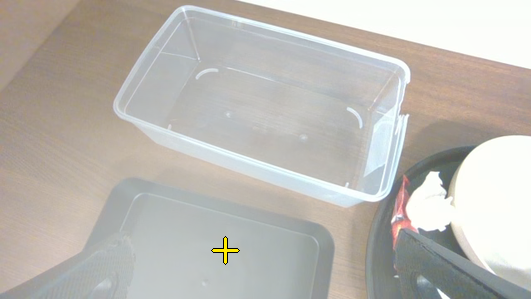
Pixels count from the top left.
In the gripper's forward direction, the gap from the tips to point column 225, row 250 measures 17 cm.
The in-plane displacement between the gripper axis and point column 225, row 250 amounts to 5 cm to the left and 18 cm down.
